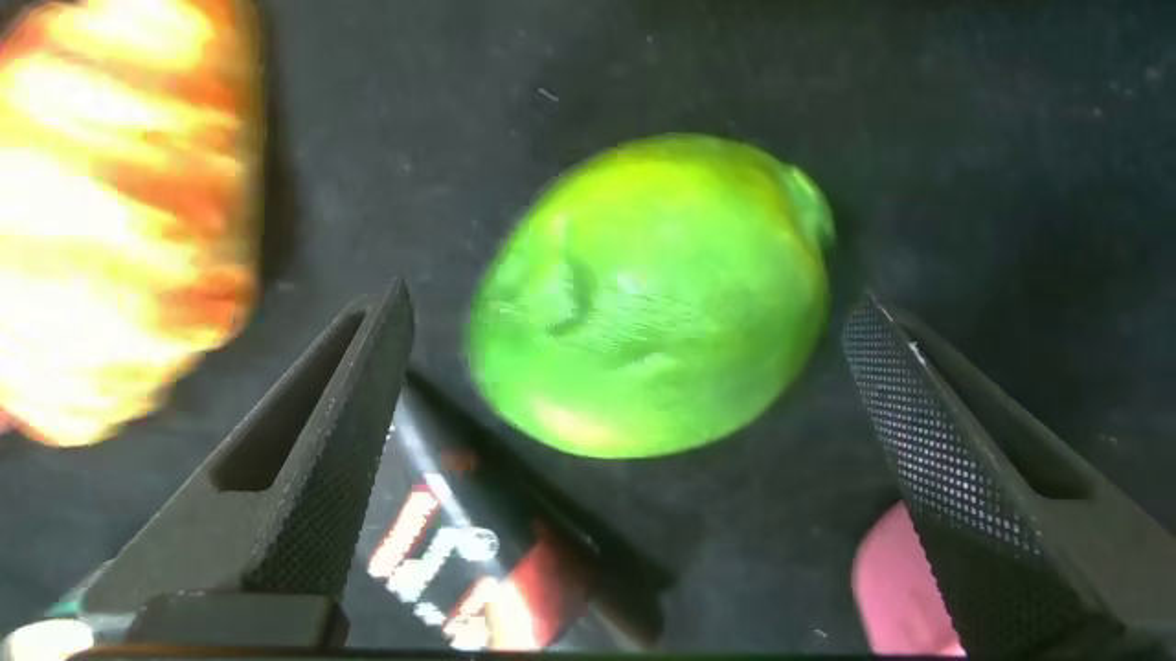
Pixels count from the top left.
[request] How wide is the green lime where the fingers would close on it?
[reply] Roughly 6.0 cm.
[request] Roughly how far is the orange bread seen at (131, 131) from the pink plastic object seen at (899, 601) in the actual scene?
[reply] The distance is about 23.6 cm.
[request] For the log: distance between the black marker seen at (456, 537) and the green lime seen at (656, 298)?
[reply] My estimate is 10.9 cm.
